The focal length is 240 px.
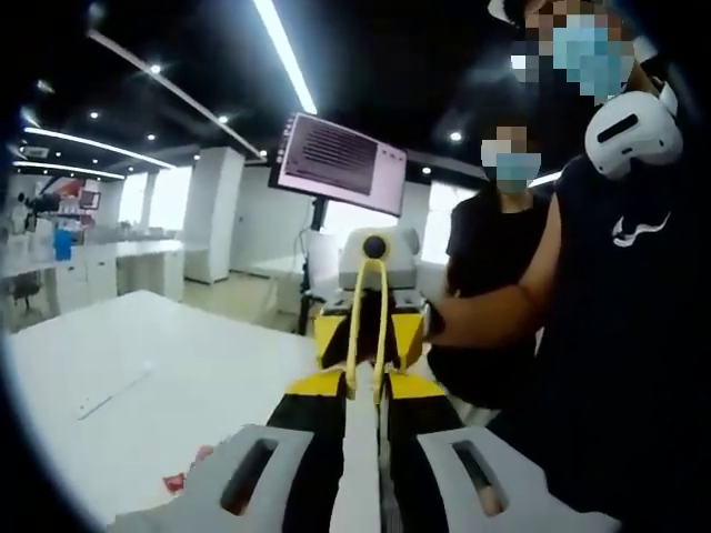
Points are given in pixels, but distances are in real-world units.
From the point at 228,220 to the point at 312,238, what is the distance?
389.2cm

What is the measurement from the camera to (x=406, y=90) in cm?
210.4

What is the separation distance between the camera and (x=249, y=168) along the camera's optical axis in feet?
14.919

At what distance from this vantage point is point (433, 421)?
6.3 cm

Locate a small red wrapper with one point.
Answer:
(178,484)

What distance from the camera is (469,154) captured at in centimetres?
331.7

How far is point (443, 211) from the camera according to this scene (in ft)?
14.874

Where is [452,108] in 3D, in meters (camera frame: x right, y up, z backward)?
(1.109, 2.029, -2.258)

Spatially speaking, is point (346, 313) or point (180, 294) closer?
point (346, 313)

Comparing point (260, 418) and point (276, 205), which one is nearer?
point (260, 418)

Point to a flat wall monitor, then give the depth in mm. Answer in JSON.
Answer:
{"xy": [339, 167], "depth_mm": 886}

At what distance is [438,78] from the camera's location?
5.887ft

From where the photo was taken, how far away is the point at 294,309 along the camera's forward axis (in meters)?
2.837

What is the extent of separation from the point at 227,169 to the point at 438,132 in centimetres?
370.3

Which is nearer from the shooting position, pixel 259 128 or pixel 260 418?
pixel 260 418

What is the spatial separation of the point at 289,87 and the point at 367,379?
315.7 centimetres

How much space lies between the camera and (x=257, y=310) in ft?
9.620

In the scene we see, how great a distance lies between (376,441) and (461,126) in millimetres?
3490

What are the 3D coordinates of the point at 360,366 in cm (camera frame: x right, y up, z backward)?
(-1.0, -29.9, -69.3)

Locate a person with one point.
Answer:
(622, 333)
